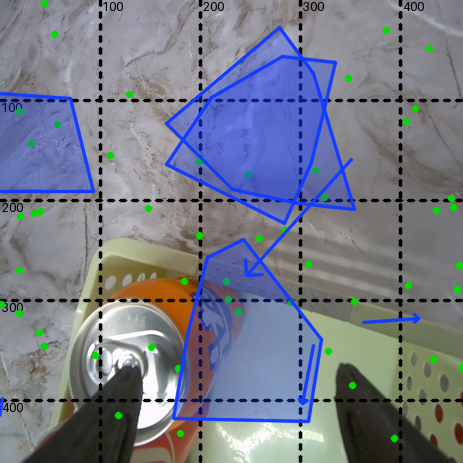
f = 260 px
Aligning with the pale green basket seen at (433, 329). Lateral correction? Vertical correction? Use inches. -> 3.4 inches to the right, then 0.0 inches up
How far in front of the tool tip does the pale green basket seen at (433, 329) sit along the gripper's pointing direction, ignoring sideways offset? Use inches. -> 0.9 inches
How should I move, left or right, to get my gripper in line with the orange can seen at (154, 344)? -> left
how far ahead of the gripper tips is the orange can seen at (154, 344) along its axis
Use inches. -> 0.6 inches
